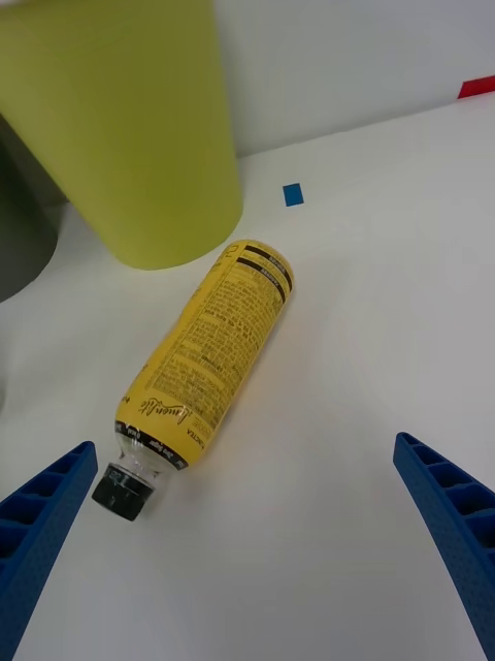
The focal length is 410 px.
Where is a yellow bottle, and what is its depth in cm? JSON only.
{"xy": [183, 396], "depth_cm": 24.3}
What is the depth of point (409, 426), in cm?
26.3
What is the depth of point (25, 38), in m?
0.233
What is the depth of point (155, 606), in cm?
23.2
